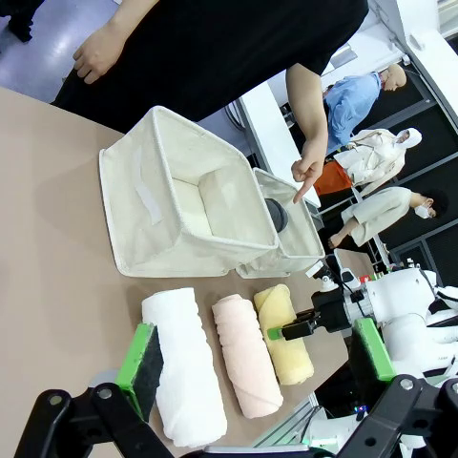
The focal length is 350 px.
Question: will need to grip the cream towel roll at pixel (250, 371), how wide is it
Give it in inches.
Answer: 2.9 inches

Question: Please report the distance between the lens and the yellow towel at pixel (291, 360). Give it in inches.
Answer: 26.6 inches

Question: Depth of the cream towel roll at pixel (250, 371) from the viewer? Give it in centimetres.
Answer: 53.8 centimetres

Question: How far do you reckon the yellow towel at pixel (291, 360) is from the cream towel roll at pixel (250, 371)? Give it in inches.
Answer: 6.5 inches

